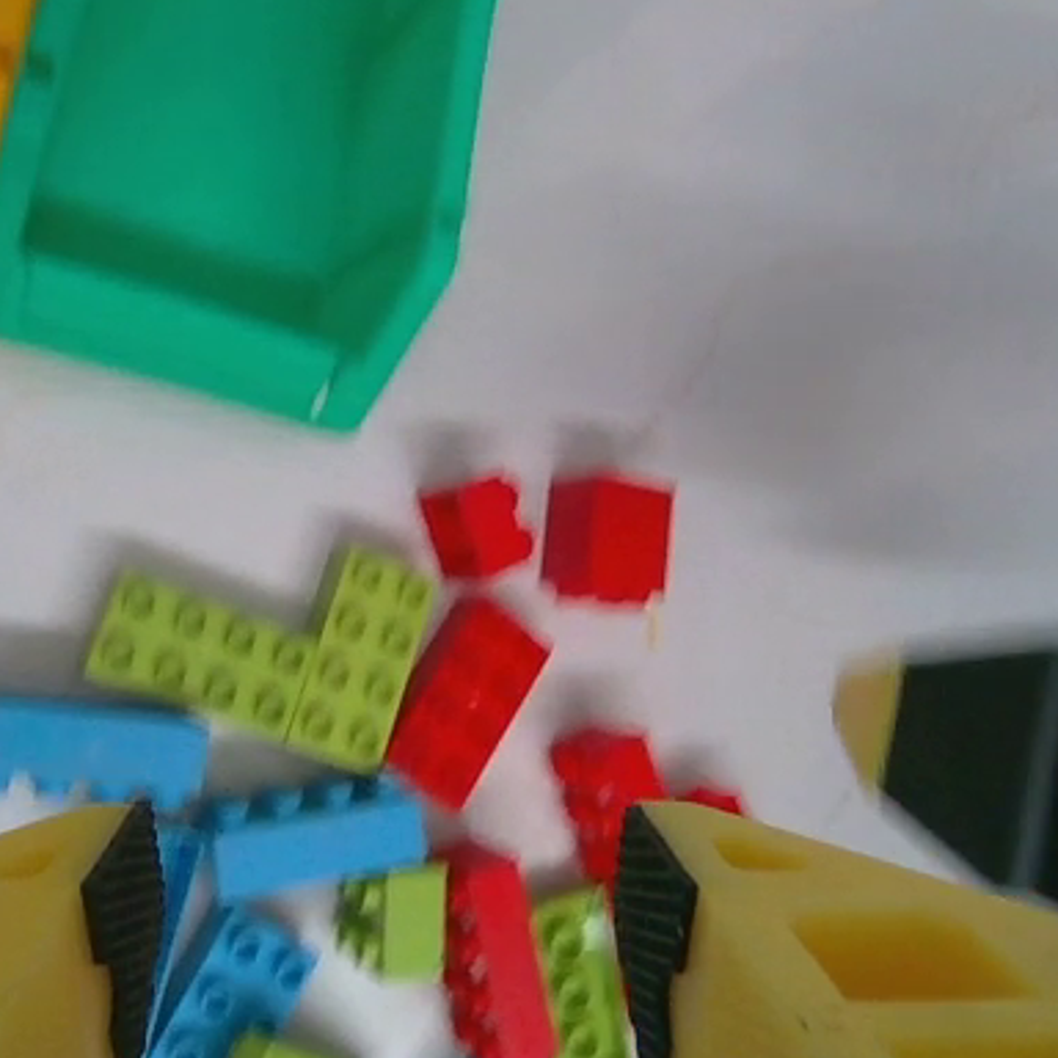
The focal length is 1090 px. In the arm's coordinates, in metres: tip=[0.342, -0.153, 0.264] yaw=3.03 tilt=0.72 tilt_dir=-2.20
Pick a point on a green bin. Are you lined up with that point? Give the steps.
Green bin: at (271, 84)
Spot straight below the gripper: (69, 708)
Gap right in the picture ≈ 0.064 m
Gap up in the picture ≈ 0.204 m
Picture right, in the arm's axes = (cos(yaw), sin(yaw)) = (cos(3.03), sin(3.03)) = (-0.994, 0.111)
Picture up, in the arm's axes = (-sin(yaw), cos(yaw)) = (-0.111, -0.994)
Move = gap right · picture right + gap up · picture up = 0.064 · (-0.994, 0.111) + 0.204 · (-0.111, -0.994) = (-0.086, -0.196) m
Target = tip + move = (0.342, -0.153) + (-0.086, -0.196) = (0.256, -0.349) m
Length of the move = √((-0.086)² + (-0.196)²) = 0.214 m
Lined up (within 0.02 m)? 0.214 ≥ 0.02, so no
